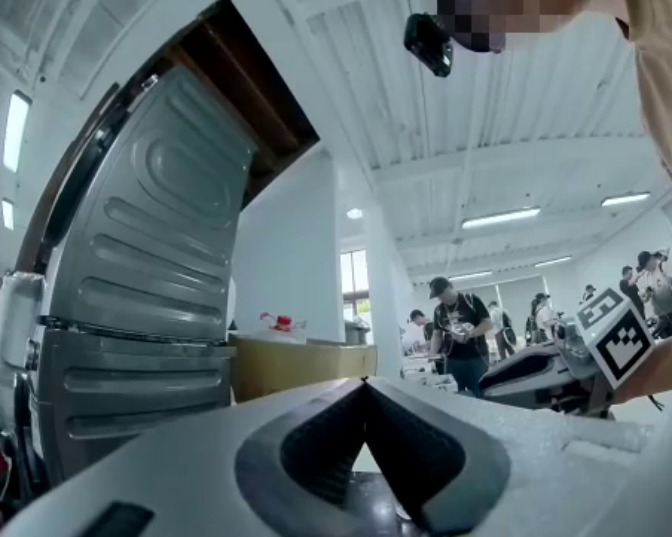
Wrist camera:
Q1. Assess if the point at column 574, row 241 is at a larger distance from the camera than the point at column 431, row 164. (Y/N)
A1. Y

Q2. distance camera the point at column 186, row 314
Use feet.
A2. ~1.8 feet

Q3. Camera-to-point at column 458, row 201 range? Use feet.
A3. ~8.5 feet

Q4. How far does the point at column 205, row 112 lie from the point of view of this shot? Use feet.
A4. ~2.2 feet

